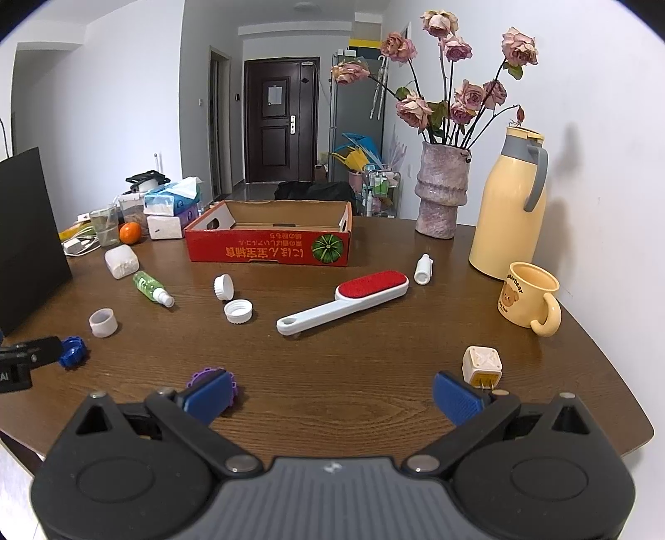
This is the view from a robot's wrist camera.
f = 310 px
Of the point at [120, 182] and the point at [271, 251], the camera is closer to the point at [271, 251].
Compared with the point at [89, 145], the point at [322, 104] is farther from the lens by 188 cm.
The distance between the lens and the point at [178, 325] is 42 cm.
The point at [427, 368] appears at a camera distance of 37 cm.
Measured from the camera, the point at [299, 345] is 40 cm away.
